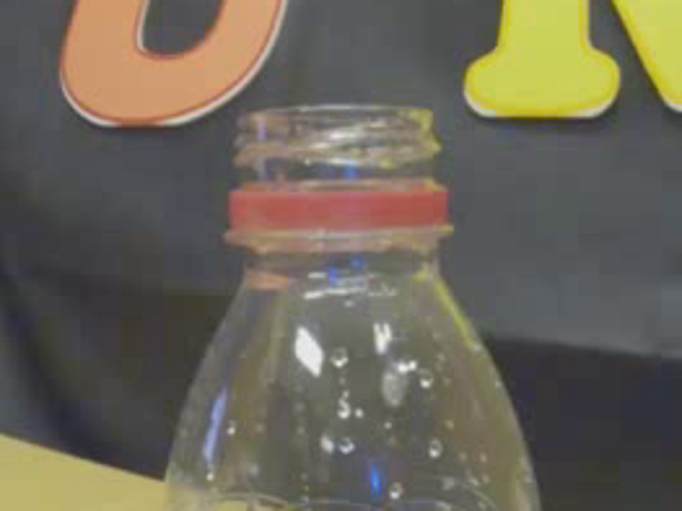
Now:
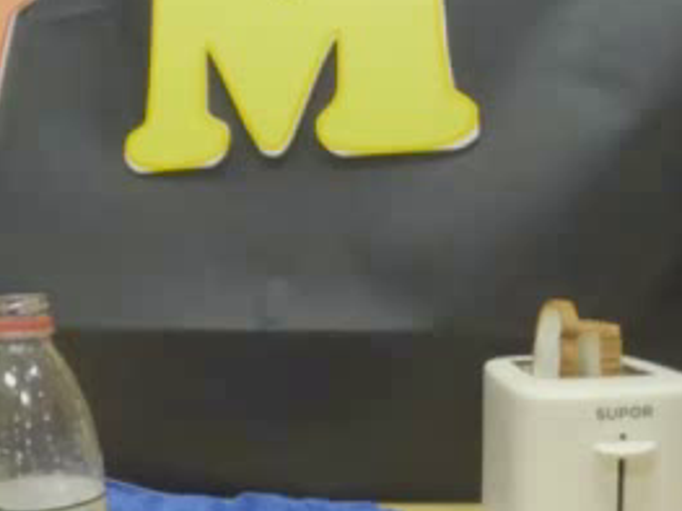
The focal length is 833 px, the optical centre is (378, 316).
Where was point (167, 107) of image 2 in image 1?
[529, 30]
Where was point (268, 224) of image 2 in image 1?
[666, 206]
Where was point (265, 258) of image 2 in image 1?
[661, 253]
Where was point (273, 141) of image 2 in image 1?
out of view
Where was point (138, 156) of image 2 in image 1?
[484, 93]
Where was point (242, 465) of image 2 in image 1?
out of view
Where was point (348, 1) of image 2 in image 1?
out of view
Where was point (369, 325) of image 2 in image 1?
out of view
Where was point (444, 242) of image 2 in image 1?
out of view
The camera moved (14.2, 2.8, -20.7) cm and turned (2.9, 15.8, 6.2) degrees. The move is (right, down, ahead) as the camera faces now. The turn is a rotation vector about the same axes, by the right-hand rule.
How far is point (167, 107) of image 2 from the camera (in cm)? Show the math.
In image 1: (529, 30)
Lens distortion: too large to triangulate
Depth: about 80.2 cm
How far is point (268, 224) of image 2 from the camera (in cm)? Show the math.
In image 1: (666, 206)
Lens distortion: too large to triangulate
Depth: about 76.4 cm
